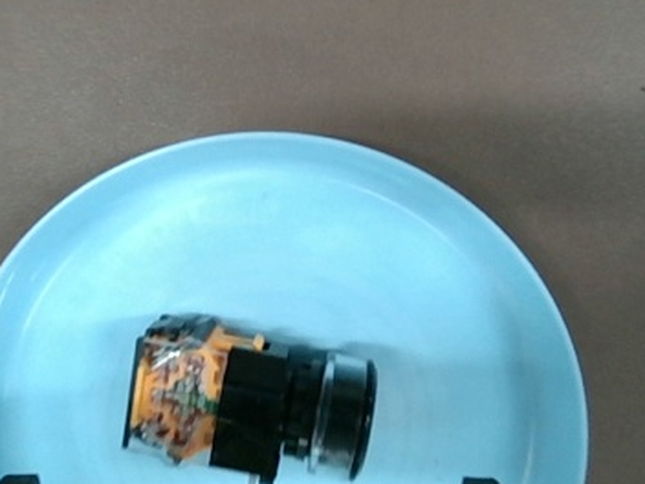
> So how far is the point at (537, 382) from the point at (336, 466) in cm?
6.5
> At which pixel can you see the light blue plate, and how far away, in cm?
(253, 222), 20.3 cm
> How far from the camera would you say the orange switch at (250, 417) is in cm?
18.6
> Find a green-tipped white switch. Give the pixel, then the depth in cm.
not in frame
